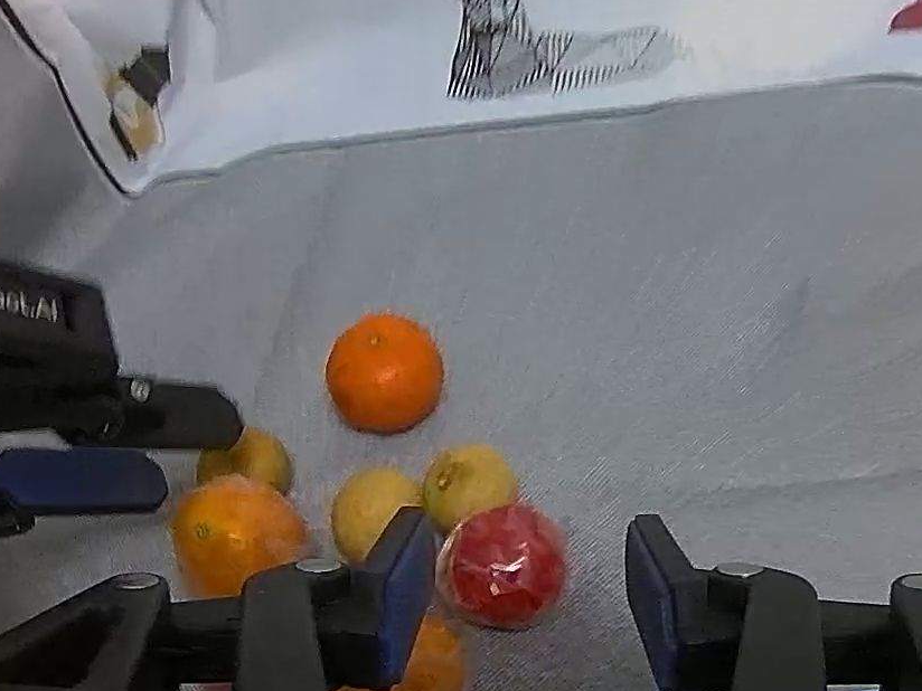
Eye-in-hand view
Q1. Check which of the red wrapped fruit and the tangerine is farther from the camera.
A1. The tangerine

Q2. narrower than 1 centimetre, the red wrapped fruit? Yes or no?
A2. No

